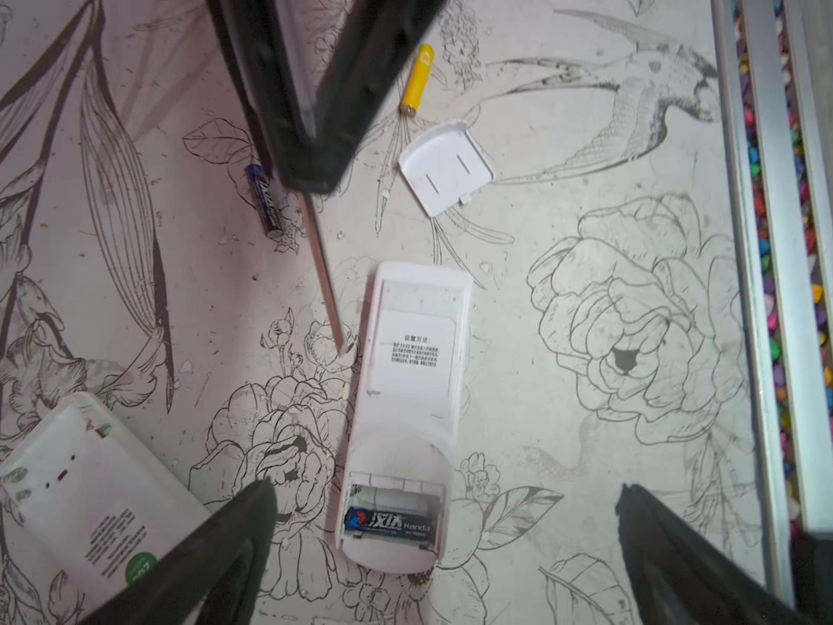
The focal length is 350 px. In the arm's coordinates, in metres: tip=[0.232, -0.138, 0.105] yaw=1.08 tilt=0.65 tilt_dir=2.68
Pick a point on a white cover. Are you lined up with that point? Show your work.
White cover: at (446, 164)
Going straight down, the gripper lands at: (445, 444)
Gap right in the picture ≈ 0.002 m
Gap up in the picture ≈ 0.154 m
Picture right, in the arm's axes = (cos(yaw), sin(yaw)) = (cos(1.08), sin(1.08)) = (0.471, 0.882)
Picture up, in the arm's axes = (-sin(yaw), cos(yaw)) = (-0.882, 0.471)
Move = gap right × picture right + gap up × picture up = 0.002 × (0.471, 0.882) + 0.154 × (-0.882, 0.471) = (-0.135, 0.074) m
Goal = tip + move = (0.232, -0.138) + (-0.135, 0.074) = (0.097, -0.064) m
Length of the move = √((-0.135)² + 0.074²) = 0.154 m
Lined up (within 0.02 m)? 0.154 ≥ 0.02, so no
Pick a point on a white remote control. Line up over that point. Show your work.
White remote control: at (407, 379)
Going straight down, the gripper lands at: (445, 444)
Gap right in the picture ≈ -0.020 m
Gap up in the picture ≈ 0.030 m
Picture right, in the arm's axes = (cos(yaw), sin(yaw)) = (cos(1.08), sin(1.08)) = (0.471, 0.882)
Picture up, in the arm's axes = (-sin(yaw), cos(yaw)) = (-0.882, 0.471)
Move = gap right × picture right + gap up × picture up = -0.020 × (0.471, 0.882) + 0.030 × (-0.882, 0.471) = (-0.036, -0.004) m
Goal = tip + move = (0.232, -0.138) + (-0.036, -0.004) = (0.196, -0.142) m
Length of the move = √((-0.036)² + (-0.004)²) = 0.036 m
Lined up already (within 0.02 m)? 0.036 ≥ 0.02, so no
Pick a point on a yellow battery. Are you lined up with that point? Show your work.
Yellow battery: at (417, 78)
Going straight down, the gripper lands at: (445, 444)
Gap right in the picture ≈ -0.015 m
Gap up in the picture ≈ 0.205 m
Picture right, in the arm's axes = (cos(yaw), sin(yaw)) = (cos(1.08), sin(1.08)) = (0.471, 0.882)
Picture up, in the arm's axes = (-sin(yaw), cos(yaw)) = (-0.882, 0.471)
Move = gap right × picture right + gap up × picture up = -0.015 × (0.471, 0.882) + 0.205 × (-0.882, 0.471) = (-0.188, 0.083) m
Goal = tip + move = (0.232, -0.138) + (-0.188, 0.083) = (0.044, -0.055) m
Length of the move = √((-0.188)² + 0.083²) = 0.206 m
Lined up (within 0.02 m)? 0.206 ≥ 0.02, so no
